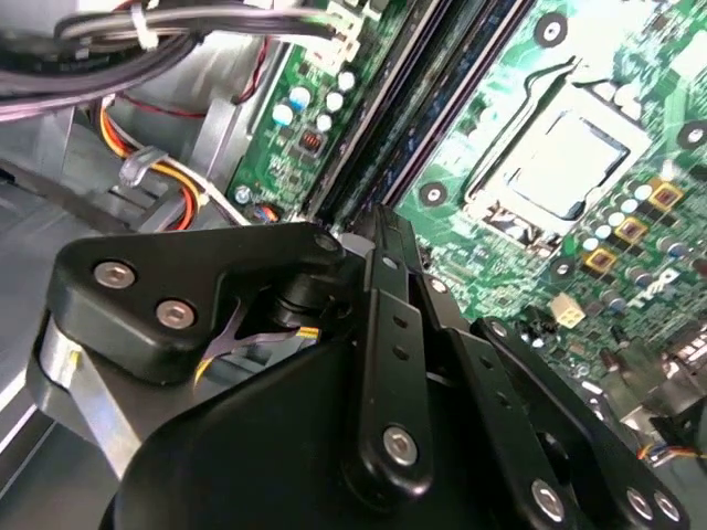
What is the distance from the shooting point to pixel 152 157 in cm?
17.0

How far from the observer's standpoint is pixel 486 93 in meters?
0.171

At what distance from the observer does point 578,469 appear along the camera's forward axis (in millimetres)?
91

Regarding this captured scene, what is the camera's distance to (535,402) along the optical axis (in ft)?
0.346

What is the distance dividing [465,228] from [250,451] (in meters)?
0.162

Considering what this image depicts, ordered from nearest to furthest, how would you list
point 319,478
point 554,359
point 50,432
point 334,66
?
1. point 319,478
2. point 334,66
3. point 50,432
4. point 554,359

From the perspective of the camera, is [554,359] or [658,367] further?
[554,359]

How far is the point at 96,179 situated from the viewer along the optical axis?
0.565ft

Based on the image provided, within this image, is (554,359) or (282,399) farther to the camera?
(554,359)

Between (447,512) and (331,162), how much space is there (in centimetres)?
13.4

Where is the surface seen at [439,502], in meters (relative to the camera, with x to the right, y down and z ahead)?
(0.013, 0.037, 0.066)

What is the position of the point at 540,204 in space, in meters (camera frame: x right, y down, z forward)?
(0.082, -0.025, 0.190)

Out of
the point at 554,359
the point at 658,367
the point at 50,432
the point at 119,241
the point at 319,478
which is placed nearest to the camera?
the point at 319,478

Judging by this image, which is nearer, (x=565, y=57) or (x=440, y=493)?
(x=440, y=493)

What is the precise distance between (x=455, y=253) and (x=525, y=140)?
60mm

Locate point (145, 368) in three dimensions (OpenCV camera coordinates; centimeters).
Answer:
(-3.3, 1.7, 7.0)

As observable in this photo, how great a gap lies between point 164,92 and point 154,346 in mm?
160

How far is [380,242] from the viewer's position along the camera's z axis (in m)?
0.143

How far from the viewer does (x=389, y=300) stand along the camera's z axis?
101 mm

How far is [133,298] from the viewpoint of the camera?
72 mm

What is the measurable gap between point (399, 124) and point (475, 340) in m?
0.102

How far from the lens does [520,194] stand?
0.613 ft

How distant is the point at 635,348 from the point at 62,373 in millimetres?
255
